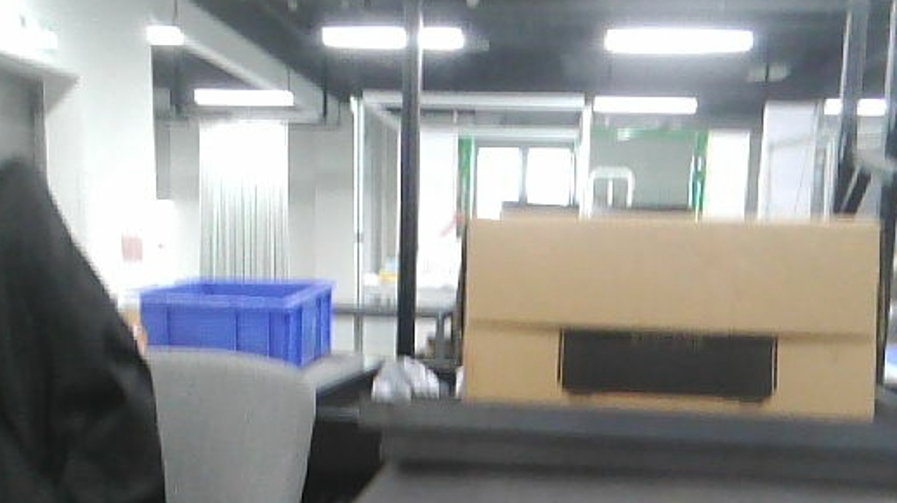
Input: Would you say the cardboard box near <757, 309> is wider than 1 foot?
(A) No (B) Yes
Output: (A) No
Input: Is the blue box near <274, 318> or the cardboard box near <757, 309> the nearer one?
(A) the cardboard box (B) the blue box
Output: (A) the cardboard box
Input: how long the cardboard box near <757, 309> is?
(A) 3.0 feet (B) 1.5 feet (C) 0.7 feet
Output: (B) 1.5 feet
